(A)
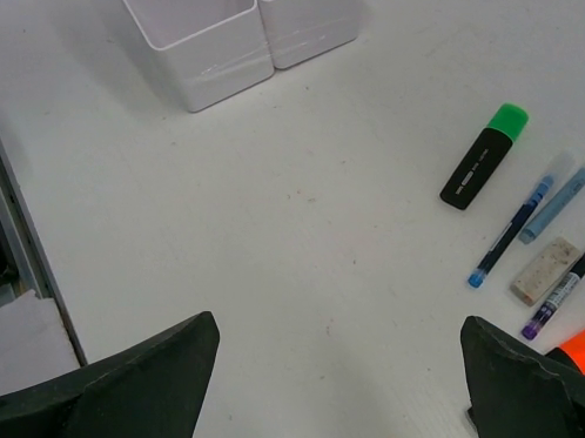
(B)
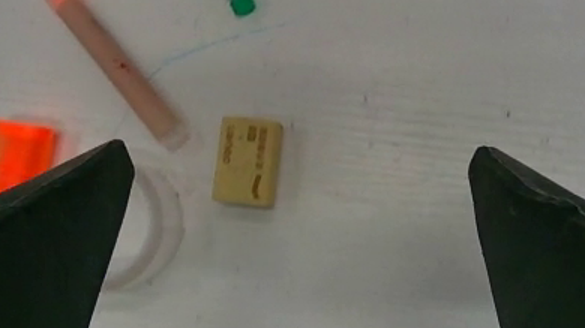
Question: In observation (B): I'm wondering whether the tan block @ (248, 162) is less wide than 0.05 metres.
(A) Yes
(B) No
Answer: A

